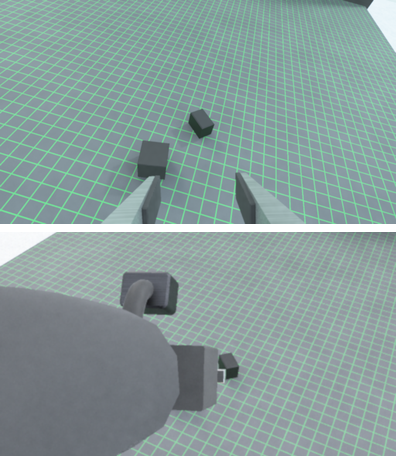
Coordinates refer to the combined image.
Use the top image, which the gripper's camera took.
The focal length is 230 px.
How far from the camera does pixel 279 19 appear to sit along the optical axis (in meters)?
0.57

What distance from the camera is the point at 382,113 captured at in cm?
39.3

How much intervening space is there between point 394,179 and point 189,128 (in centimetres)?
27.9

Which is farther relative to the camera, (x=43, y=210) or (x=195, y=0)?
(x=195, y=0)

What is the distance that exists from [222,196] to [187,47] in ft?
0.91

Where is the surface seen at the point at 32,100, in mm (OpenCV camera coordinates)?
(-208, -14, 291)

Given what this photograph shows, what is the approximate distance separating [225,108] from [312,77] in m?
0.21

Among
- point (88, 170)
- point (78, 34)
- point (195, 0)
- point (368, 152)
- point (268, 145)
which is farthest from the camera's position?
point (195, 0)

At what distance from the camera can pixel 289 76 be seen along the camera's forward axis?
0.42m

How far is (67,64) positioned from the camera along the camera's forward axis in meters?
0.34

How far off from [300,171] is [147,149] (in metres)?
0.19

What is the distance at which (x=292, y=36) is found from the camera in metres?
0.53

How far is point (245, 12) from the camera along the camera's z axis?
1.864 feet

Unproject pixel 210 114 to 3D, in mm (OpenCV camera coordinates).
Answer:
(17, 4, 326)

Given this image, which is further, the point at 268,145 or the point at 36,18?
the point at 36,18

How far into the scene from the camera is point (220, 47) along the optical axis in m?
0.45

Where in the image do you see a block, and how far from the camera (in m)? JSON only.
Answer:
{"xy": [201, 123], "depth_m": 0.283}

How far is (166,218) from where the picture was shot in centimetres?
22.6
